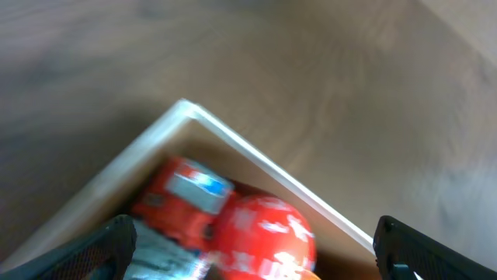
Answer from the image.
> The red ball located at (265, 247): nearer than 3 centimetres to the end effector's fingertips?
no
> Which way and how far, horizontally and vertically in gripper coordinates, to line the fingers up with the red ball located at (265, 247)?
right: 0.9 centimetres; down: 4.7 centimetres
